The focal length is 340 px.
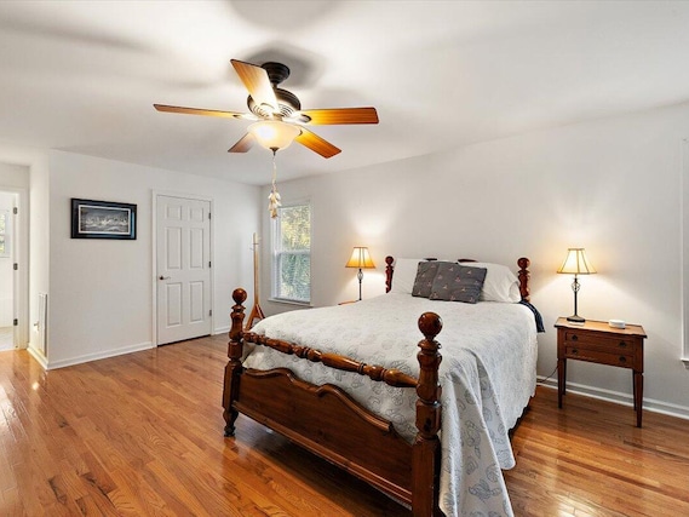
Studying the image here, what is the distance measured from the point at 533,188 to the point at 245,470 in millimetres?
3180

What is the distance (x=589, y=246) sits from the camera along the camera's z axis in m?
2.84

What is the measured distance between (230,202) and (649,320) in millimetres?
5016

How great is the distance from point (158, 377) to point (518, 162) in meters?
4.02

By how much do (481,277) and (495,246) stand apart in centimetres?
52

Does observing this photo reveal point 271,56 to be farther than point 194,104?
No

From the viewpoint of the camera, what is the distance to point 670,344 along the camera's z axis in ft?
8.34

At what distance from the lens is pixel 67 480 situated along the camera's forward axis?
5.89 ft

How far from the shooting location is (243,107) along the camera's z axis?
8.38ft

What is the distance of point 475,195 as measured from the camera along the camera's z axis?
11.3 ft

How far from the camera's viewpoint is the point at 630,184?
2.68 meters

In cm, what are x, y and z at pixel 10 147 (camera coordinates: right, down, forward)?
(-345, -115, 347)

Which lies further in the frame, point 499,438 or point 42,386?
point 42,386

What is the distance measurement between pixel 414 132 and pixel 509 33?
1399 millimetres

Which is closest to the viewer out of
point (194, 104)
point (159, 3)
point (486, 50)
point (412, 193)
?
point (159, 3)

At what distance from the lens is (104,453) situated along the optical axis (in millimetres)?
2023

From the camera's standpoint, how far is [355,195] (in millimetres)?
4395

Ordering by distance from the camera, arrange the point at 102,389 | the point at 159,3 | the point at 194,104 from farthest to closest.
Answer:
the point at 102,389, the point at 194,104, the point at 159,3

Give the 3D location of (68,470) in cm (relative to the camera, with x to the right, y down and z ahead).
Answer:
(-154, 118, 187)

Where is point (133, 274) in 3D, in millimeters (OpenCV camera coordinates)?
(-2590, 193, 4135)

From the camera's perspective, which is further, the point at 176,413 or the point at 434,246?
the point at 434,246

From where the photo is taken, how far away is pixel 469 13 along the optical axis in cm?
158

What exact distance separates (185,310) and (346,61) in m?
3.94
